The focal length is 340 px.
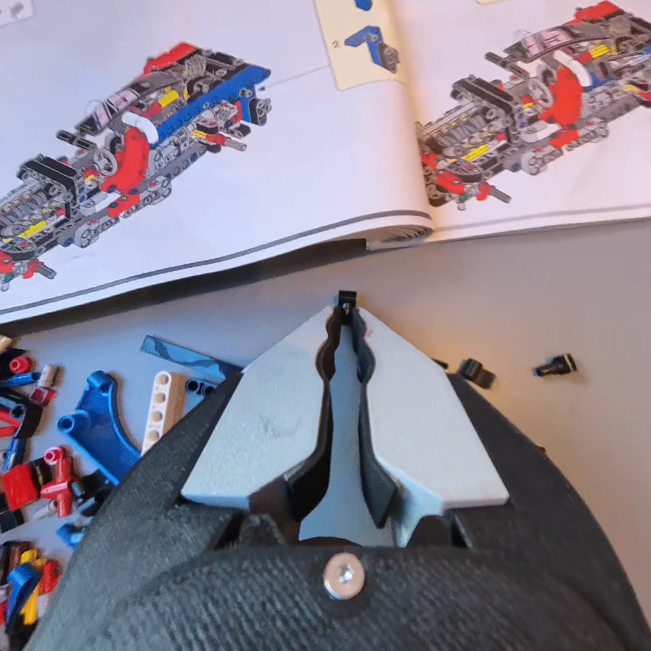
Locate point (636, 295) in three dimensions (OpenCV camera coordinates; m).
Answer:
(0.146, -0.014, 0.148)

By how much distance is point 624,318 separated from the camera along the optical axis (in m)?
0.146

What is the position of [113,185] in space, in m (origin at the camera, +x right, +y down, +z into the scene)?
(-0.095, -0.063, 0.163)

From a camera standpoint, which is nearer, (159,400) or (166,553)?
(166,553)

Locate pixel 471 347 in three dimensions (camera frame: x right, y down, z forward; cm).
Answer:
(6.8, 1.1, 15.1)

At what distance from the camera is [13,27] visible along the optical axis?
0.191 meters

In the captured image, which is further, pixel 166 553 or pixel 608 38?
pixel 608 38

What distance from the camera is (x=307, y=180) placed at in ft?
0.477

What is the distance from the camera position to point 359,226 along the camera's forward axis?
0.442ft

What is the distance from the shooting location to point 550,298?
152 millimetres

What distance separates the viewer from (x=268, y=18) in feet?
0.546

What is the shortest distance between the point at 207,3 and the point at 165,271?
135mm

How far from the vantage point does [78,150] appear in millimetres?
170

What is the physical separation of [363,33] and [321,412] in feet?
0.562

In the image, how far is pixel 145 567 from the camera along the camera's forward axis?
5.4 cm

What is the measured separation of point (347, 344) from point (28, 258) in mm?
146

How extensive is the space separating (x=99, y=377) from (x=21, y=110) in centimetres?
13.8

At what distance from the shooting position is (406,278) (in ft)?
0.525

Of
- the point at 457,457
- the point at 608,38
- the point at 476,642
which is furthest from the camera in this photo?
the point at 608,38

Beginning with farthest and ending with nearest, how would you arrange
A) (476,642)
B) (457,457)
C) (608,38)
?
(608,38), (457,457), (476,642)

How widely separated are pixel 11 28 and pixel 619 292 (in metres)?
0.328

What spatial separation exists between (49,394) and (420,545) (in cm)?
17.8

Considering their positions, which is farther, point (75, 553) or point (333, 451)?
point (333, 451)
